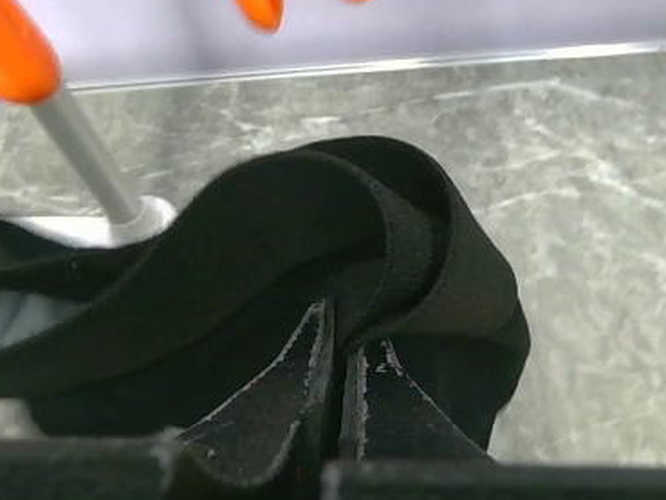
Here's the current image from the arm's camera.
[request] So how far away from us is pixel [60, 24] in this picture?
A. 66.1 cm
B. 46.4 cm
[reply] A
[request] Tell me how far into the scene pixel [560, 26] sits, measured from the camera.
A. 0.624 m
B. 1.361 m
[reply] A
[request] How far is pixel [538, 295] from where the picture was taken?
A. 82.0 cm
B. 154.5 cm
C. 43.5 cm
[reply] C
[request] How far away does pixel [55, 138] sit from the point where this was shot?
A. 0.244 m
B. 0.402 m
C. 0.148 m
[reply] B
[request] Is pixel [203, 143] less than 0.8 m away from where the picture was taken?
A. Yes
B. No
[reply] A
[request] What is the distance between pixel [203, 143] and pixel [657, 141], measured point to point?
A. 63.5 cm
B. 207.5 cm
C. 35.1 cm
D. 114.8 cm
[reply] C
